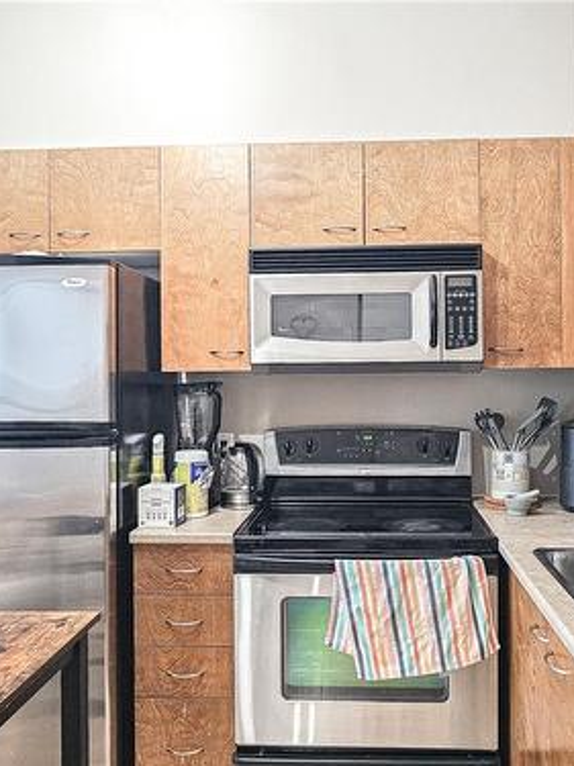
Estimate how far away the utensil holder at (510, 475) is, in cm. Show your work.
Edge pixels: (498, 449), (498, 502)
Physical span ≈ 18.4 cm
Apparent span = 502 - 449 = 53 px
Focal length ≈ 720 px
Distance = focal length × physical span / apparent span = 720 × 18.4 / 53 = 250.0 cm
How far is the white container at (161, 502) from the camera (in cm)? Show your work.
Edge pixels: (137, 505), (185, 505)
Physical span ≈ 14.8 cm
Apparent span = 185 - 137 = 48 px
Distance = focal length × physical span / apparent span = 720 × 14.8 / 48 = 222.0 cm
